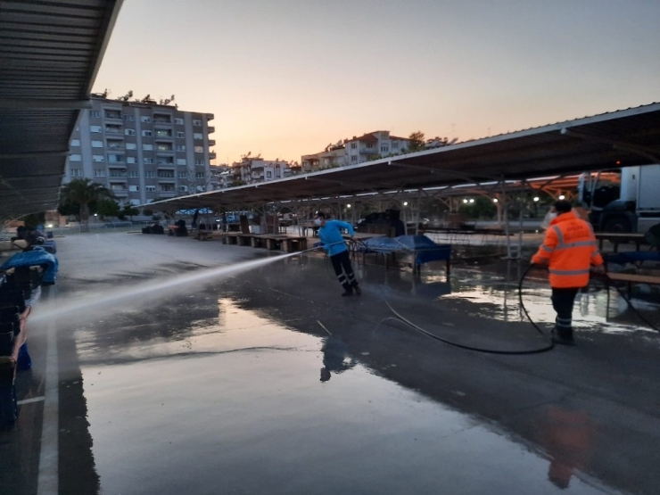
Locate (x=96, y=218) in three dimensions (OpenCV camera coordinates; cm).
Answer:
(-3464, -437, 6656)

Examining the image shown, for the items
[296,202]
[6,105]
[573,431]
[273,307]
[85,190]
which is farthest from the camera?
[85,190]

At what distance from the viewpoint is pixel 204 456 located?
3.39 m

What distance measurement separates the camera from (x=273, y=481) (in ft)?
9.99

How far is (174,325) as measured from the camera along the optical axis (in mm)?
7664

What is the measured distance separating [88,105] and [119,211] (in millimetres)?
66713

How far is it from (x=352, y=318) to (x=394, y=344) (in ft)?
5.24

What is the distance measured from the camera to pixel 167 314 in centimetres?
852

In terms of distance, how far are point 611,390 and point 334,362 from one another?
9.50ft

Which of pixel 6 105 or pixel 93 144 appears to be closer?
pixel 6 105

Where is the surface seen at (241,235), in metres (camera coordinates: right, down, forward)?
(-5.00, -0.70, 25.23)

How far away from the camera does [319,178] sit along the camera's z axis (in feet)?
54.0

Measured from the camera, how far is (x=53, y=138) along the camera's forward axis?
9.08 metres

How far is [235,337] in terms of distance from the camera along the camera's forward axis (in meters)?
6.77

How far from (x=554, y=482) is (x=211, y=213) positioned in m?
43.5

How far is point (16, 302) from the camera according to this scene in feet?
20.2

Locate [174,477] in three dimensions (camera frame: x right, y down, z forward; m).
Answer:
(-1.09, 1.61, 3.13)

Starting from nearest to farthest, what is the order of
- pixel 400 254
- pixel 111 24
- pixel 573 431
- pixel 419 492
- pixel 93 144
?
1. pixel 419 492
2. pixel 573 431
3. pixel 111 24
4. pixel 400 254
5. pixel 93 144

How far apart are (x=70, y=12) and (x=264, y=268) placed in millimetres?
11100

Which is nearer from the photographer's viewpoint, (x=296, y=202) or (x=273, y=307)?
(x=273, y=307)

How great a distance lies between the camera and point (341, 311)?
818cm

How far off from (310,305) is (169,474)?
5.75 m

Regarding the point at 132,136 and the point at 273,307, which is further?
the point at 132,136
